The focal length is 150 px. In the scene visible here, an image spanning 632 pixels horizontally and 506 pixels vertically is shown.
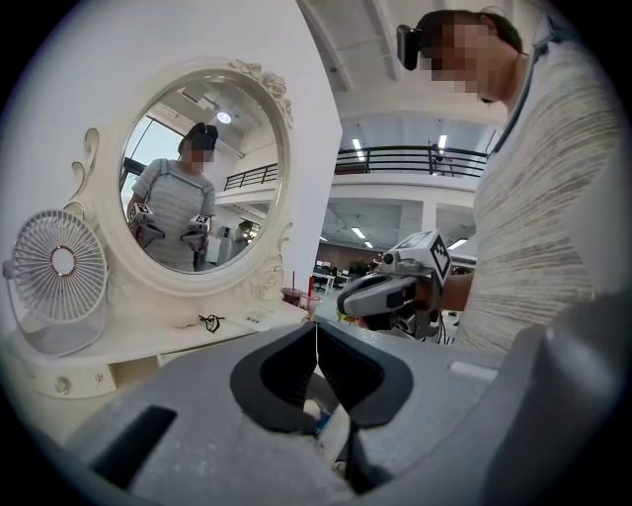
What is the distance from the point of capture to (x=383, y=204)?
277.8cm

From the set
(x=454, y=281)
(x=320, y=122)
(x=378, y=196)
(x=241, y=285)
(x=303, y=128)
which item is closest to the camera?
(x=454, y=281)

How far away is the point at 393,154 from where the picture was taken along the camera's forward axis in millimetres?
2825

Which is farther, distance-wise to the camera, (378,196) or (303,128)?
(378,196)

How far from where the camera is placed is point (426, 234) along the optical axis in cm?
20.9

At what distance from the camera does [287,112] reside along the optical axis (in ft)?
1.37

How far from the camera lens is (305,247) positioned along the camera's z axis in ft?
2.48

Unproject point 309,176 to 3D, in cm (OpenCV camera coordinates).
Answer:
(-3.5, -34.9, 67.0)

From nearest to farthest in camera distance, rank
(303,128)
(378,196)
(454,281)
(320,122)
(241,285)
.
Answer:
(454,281) < (241,285) < (303,128) < (320,122) < (378,196)

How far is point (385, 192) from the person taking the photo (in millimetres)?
2507

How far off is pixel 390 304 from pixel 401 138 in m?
4.91

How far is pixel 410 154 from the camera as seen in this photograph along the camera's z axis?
2600 mm

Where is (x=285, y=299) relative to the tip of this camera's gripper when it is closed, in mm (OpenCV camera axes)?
(-142, 166, 513)

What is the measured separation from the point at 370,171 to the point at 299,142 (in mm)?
3072

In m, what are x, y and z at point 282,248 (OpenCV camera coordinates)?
(-0.131, -0.004, 0.566)

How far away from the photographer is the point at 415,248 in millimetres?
191

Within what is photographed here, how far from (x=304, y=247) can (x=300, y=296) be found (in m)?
0.25

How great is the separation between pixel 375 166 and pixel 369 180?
2.374ft

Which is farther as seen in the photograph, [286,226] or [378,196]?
[378,196]

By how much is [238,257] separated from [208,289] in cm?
13.2

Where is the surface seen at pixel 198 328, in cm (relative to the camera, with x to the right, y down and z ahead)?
(-25.3, 17.0, 24.9)

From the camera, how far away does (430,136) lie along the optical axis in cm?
285.6

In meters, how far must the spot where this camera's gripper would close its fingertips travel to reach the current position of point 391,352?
0.06

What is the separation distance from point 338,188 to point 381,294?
10.382 feet

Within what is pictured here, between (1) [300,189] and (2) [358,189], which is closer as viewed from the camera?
(1) [300,189]

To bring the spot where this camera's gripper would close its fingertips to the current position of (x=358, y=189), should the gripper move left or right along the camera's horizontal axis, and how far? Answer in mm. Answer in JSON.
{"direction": "right", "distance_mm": 823}

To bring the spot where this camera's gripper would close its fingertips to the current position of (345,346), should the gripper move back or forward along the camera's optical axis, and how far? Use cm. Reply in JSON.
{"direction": "back", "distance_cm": 4.0}
